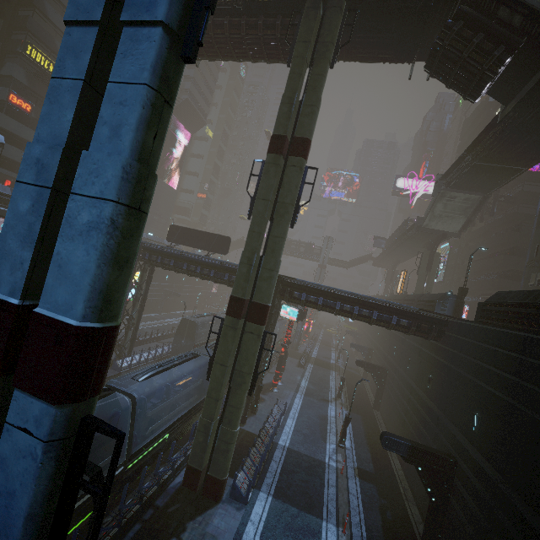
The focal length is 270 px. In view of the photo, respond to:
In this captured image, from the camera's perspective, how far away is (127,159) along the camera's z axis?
151 inches

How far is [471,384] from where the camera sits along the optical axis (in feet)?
46.4

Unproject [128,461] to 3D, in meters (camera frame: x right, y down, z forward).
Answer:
(-6.55, 8.90, 12.52)

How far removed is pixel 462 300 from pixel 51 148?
88.1 feet

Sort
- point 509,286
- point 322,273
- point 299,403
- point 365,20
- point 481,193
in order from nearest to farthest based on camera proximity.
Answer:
1. point 365,20
2. point 299,403
3. point 481,193
4. point 509,286
5. point 322,273

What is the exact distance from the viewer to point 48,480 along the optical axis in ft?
12.3

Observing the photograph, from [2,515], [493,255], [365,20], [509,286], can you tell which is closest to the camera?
[2,515]

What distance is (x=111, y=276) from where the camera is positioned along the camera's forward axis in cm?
390

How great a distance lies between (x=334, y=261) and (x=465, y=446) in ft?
204

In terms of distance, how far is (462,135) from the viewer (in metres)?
59.4

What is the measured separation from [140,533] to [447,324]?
2024 cm

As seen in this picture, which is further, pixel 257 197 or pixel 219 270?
pixel 219 270

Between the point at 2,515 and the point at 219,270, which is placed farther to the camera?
the point at 219,270

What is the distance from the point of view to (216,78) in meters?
66.4

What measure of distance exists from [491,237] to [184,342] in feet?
149

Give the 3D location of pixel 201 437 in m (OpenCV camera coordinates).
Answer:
(-3.56, 8.67, 13.98)

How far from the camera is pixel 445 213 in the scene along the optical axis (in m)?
33.4

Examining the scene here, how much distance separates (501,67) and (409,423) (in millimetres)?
24096

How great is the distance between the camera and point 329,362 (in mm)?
47906

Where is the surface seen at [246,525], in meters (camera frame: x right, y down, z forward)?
(-1.10, 12.07, 12.77)

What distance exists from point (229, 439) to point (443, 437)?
495 inches

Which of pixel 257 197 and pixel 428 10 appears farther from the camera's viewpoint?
pixel 428 10

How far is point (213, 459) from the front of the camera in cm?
1373
